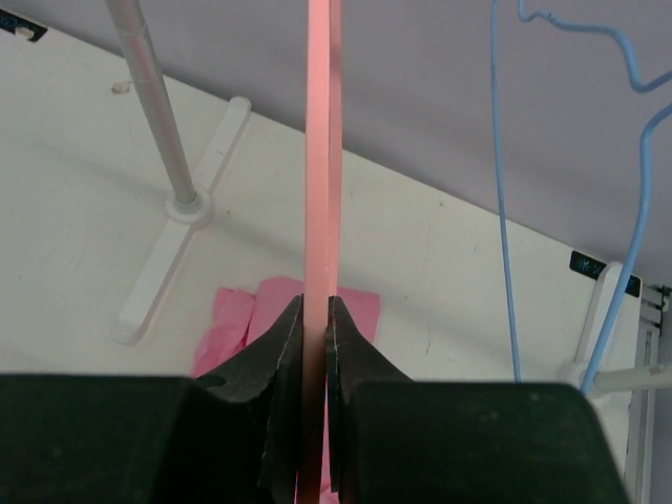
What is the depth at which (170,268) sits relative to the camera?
50.9 cm

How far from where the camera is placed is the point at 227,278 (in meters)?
0.528

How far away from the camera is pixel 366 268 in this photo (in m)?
0.556

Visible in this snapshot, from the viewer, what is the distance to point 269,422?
7.0cm

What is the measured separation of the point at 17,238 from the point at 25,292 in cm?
7.4

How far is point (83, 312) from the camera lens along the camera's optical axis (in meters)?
0.490

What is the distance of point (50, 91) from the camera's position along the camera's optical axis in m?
0.594

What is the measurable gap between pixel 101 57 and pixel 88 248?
0.320m

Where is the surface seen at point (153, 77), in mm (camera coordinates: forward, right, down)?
(320, -143, -142)

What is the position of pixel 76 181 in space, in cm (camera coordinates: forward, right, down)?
(55.0, -35.1, -10.4)

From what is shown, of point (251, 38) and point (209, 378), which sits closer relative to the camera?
point (209, 378)

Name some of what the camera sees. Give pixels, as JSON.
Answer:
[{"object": "thin blue wire hanger", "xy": [504, 210]}]

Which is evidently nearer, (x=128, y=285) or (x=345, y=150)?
(x=128, y=285)

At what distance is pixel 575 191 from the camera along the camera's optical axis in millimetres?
528

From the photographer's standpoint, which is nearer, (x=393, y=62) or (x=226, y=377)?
(x=226, y=377)

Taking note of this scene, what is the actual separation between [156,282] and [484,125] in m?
0.442

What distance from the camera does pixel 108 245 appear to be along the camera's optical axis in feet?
1.718

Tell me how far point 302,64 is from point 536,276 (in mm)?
434
